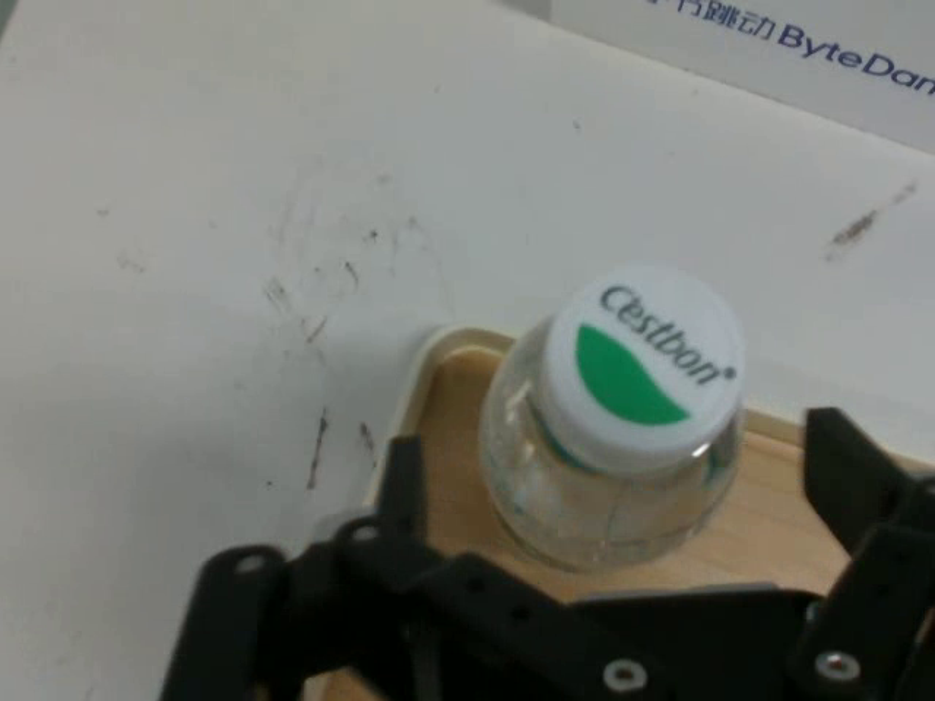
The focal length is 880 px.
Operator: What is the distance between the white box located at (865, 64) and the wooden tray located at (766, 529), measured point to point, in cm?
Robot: 17 cm
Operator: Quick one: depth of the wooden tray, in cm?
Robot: 31 cm
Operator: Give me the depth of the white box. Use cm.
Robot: 31 cm
